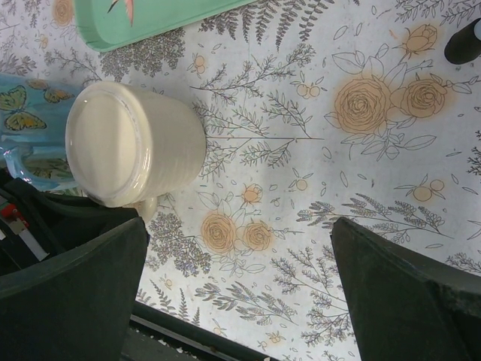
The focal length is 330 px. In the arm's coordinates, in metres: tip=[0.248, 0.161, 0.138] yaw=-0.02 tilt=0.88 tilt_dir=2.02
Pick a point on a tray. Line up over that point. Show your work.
Tray: pixel (107, 31)
Spot straight below the gripper: (319, 189)
Error right in the image ≈ -0.231 m
Error up in the image ≈ 0.159 m
Image right, in the arm's axes = (cos(yaw), sin(yaw)) = (cos(-0.02), sin(-0.02)) = (1.000, -0.020)
Image up, in the arm's axes = (-sin(yaw), cos(yaw)) = (0.020, 1.000)
Move = error right × image right + error up × image up = -0.231 × (1.000, -0.020) + 0.159 × (0.020, 1.000) = (-0.228, 0.164) m
Target = tip + move = (0.248, 0.161) + (-0.228, 0.164) = (0.020, 0.325) m
Distance to move = √((-0.228)² + 0.164²) = 0.281 m
Lined up to begin with (within 0.02 m)? 0.281 ≥ 0.02, so no
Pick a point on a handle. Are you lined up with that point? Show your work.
Handle: pixel (17, 154)
Spot straight below the gripper: (319, 189)
Error right in the image ≈ -0.262 m
Error up in the image ≈ 0.029 m
Image right, in the arm's axes = (cos(yaw), sin(yaw)) = (cos(-0.02), sin(-0.02)) = (1.000, -0.020)
Image up, in the arm's axes = (-sin(yaw), cos(yaw)) = (0.020, 1.000)
Move = error right × image right + error up × image up = -0.262 × (1.000, -0.020) + 0.029 × (0.020, 1.000) = (-0.261, 0.034) m
Target = tip + move = (0.248, 0.161) + (-0.261, 0.034) = (-0.013, 0.195) m
Distance to move = √((-0.261)² + 0.034²) = 0.263 m
Lined up (within 0.02 m)? 0.263 ≥ 0.02, so no
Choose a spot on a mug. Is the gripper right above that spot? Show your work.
Mug: pixel (134, 138)
Spot straight below the gripper: (319, 189)
Error right in the image ≈ -0.117 m
Error up in the image ≈ 0.042 m
Image right, in the arm's axes = (cos(yaw), sin(yaw)) = (cos(-0.02), sin(-0.02)) = (1.000, -0.020)
Image up, in the arm's axes = (-sin(yaw), cos(yaw)) = (0.020, 1.000)
Move = error right × image right + error up × image up = -0.117 × (1.000, -0.020) + 0.042 × (0.020, 1.000) = (-0.116, 0.044) m
Target = tip + move = (0.248, 0.161) + (-0.116, 0.044) = (0.132, 0.205) m
Distance to move = √((-0.116)² + 0.044²) = 0.124 m
Lined up (within 0.02 m)? 0.124 ≥ 0.02, so no
